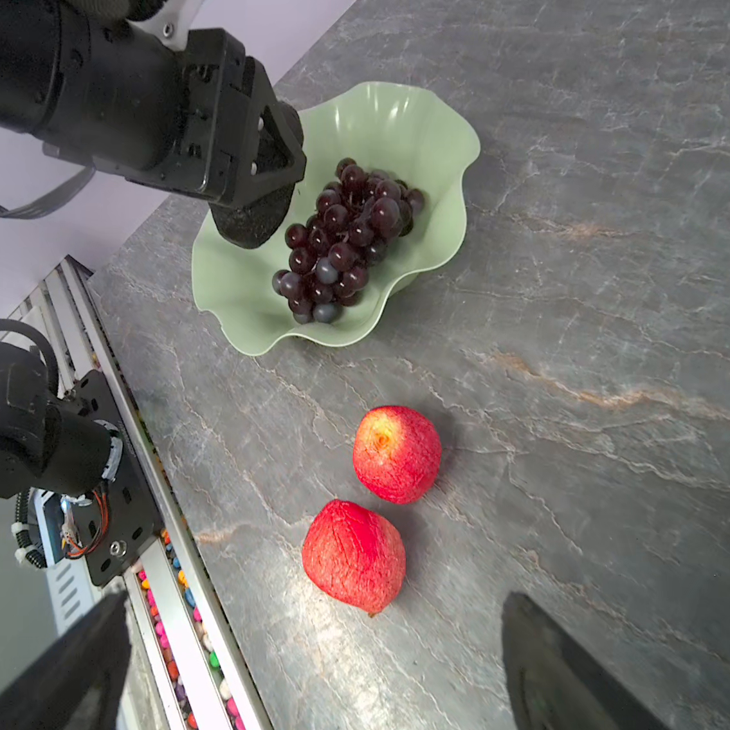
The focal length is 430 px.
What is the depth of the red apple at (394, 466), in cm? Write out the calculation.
Real size ≈ 5.1 cm
Opposite edges: (388, 500), (405, 407)
Size in pixels = √((405 − 388)² + (500 − 407)²) = 95 px
Distance = focal length × real size / size in pixels = 430 × 5.1 / 95 = 23.1 cm
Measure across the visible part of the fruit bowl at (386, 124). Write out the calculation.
Real size ≈ 21.8 cm
Opposite edges: (231, 344), (448, 106)
Size in pixels = √((448 − 231)² + (344 − 106)²) = 322 px
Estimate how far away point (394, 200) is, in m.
0.292
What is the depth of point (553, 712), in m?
0.075
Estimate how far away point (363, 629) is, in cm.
25.4
